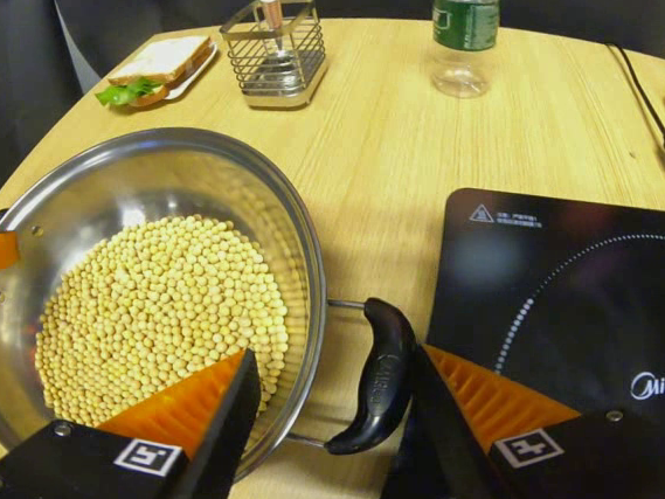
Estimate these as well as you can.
Q: Of the point at (x=145, y=314) and the point at (x=157, y=206), which has the smaller depth?
A: the point at (x=145, y=314)
Q: Give the 3D distance separating the point at (x=152, y=348) and the point at (x=572, y=276). [centimetres]
A: 23.8 centimeters
Q: What's nearer the camera in this picture, the point at (x=254, y=213) or the point at (x=327, y=174)?
A: the point at (x=254, y=213)
Q: camera to the point at (x=569, y=324) distance pls
[centimetres]
A: 15.7 centimeters
Q: Is the separation between the point at (x=572, y=276) and the camera under 10 centimeters? Reply YES or NO.
A: NO
Q: So how far away from us is the point at (x=152, y=348) in this picture? [centimetres]
A: 20.6 centimeters
